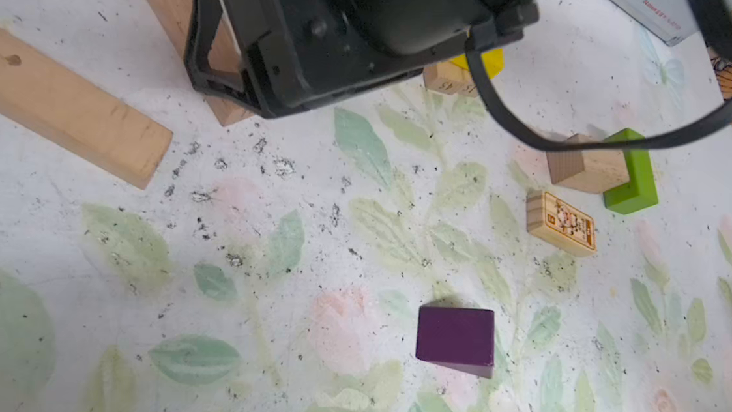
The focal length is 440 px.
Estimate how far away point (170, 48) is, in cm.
22.0
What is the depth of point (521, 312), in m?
0.300
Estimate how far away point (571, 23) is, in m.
0.439
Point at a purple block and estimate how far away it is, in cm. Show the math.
Location: (453, 331)
Edges: (417, 339), (493, 344)
Size in the image = sqrt((493 - 417)^2 + (344 - 339)^2) = 76 px
Actual size ≈ 4.1 cm
Depth = focal length * actual size / size in the image = 440 * 4.1 / 76 = 23.7 cm
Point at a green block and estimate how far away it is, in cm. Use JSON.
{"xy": [627, 198], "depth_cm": 37.0}
